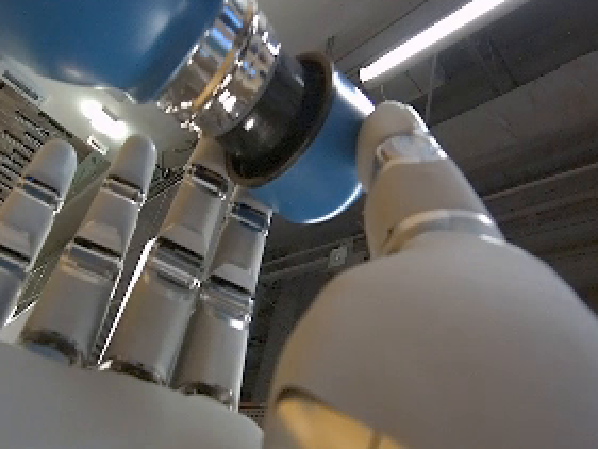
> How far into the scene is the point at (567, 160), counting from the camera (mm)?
Its depth is about 3125 mm.
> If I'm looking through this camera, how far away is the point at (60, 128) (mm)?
The camera is 5016 mm from the point at (60, 128).
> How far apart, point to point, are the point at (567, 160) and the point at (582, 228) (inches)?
I get 15.4 in.
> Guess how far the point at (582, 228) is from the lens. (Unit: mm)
Somewhere near 3192 mm.
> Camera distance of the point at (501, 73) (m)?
Somewhere near 4.089 m.
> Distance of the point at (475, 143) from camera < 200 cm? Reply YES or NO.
NO.
